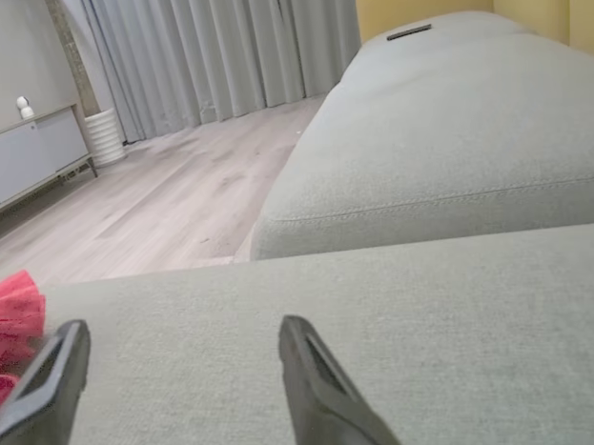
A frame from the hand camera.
Depth reading at the spot at pixel (x=347, y=33) (m)?

It's 3.58 m away.

Work out how far the spot at pixel (x=508, y=10) is from the camera's viewpoint. Report lengths in m.

Looks like 2.13 m.

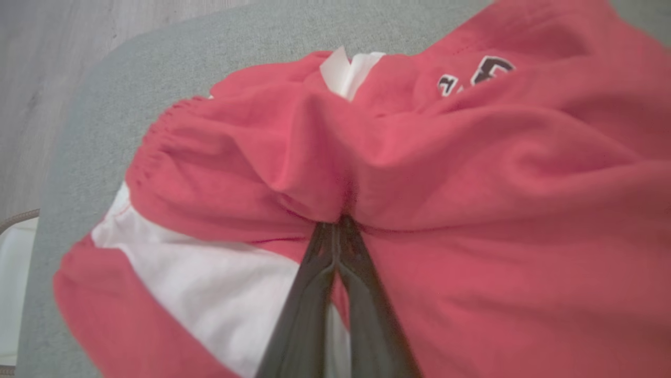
Depth reading at the spot at pixel (x=140, y=96) (m)?

It's 0.19 m away.

Work out how far the spot at pixel (x=191, y=82) is from the camera's viewpoint. Report lengths in m.

Looks like 0.18 m.

